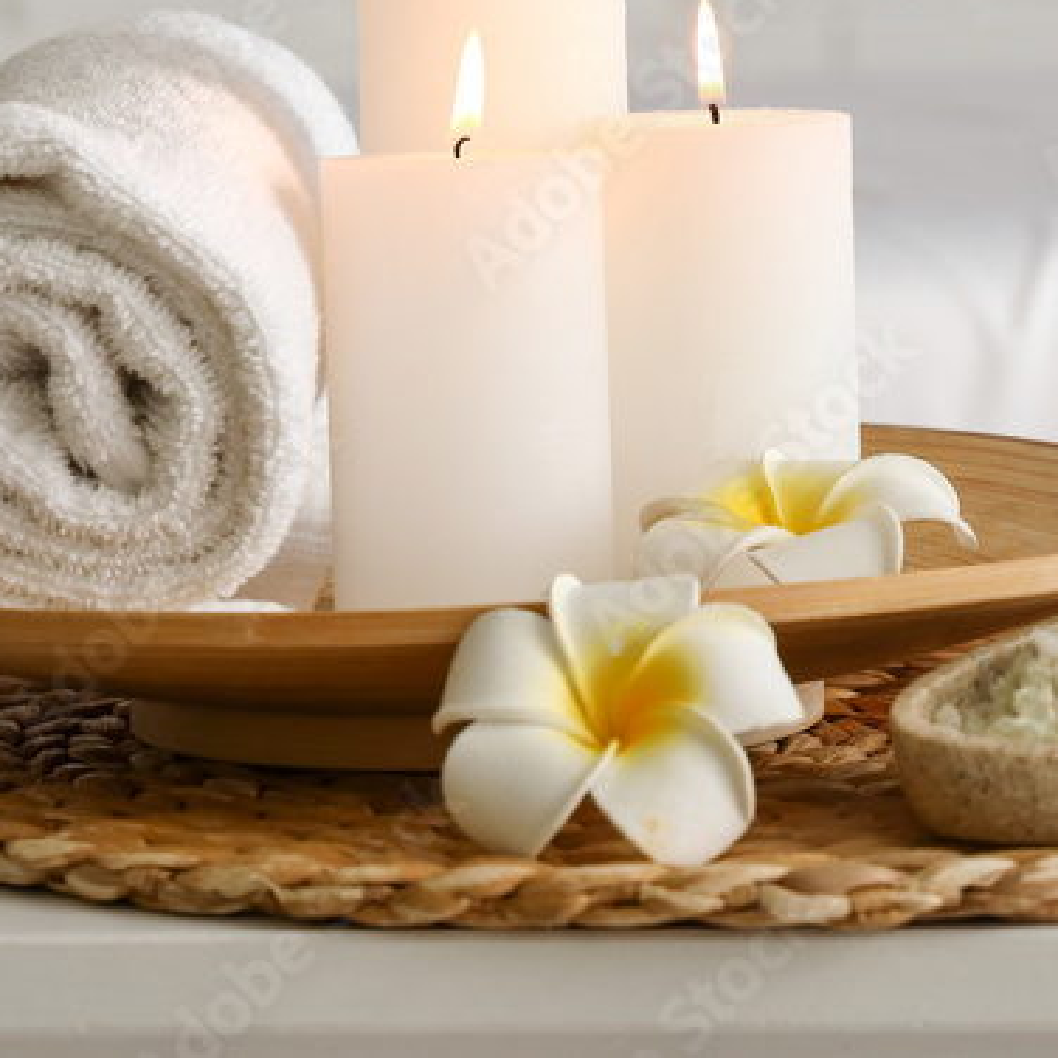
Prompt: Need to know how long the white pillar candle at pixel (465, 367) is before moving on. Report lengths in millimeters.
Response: 115 millimeters

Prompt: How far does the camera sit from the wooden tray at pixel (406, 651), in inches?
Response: 34.9 inches

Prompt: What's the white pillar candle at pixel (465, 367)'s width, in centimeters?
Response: 5.6 centimeters

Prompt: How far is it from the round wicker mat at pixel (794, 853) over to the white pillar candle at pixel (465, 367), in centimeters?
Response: 12.0 centimeters

